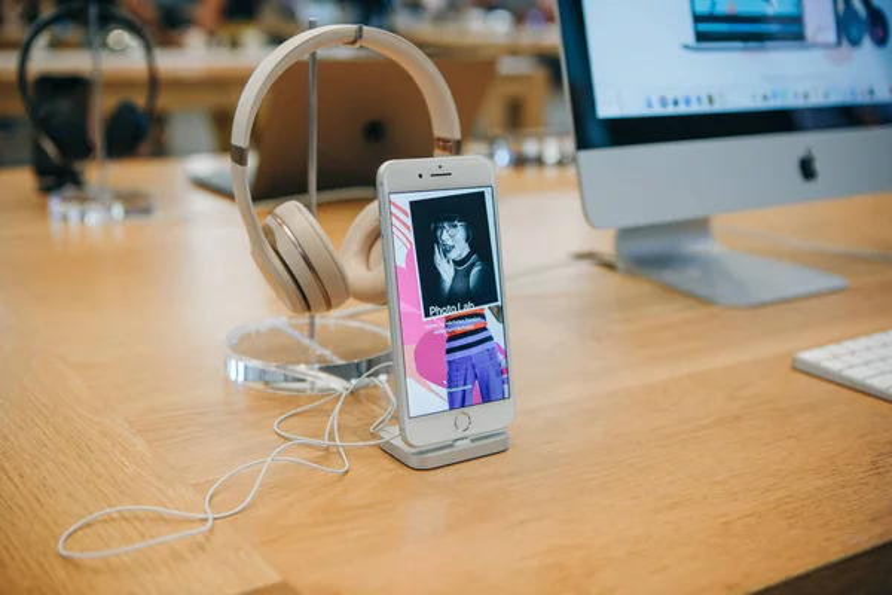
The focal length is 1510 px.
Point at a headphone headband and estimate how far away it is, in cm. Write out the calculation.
Position in the image: (305, 49)
Edges: (231, 150), (427, 58)
Size in the image = sqrt((427 - 231)^2 + (150 - 58)^2) = 217 px
Physical size: about 12.5 cm
Depth = focal length * physical size / size in the image = 1510 * 12.5 / 217 = 87.0 cm
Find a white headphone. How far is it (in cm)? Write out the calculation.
Position in the image: (293, 222)
Edges: (296, 311), (367, 29)
Size in the image = sqrt((367 - 296)^2 + (311 - 29)^2) = 291 px
Physical size: about 16.8 cm
Depth = focal length * physical size / size in the image = 1510 * 16.8 / 291 = 87.2 cm
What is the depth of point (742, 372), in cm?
95.9
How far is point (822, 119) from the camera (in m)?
1.195
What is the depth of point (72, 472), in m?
0.792
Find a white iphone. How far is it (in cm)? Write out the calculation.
Position in the image: (446, 296)
Edges: (434, 159), (458, 439)
Size in the image = sqrt((458 - 434)^2 + (439 - 159)^2) = 281 px
Physical size: about 14.9 cm
Depth = focal length * physical size / size in the image = 1510 * 14.9 / 281 = 80.1 cm
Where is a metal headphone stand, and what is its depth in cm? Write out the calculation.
Position in the image: (309, 333)
Edges: (301, 393), (315, 21)
Size in the image = sqrt((315 - 301)^2 + (393 - 21)^2) = 372 px
Physical size: about 23.5 cm
Depth = focal length * physical size / size in the image = 1510 * 23.5 / 372 = 95.4 cm
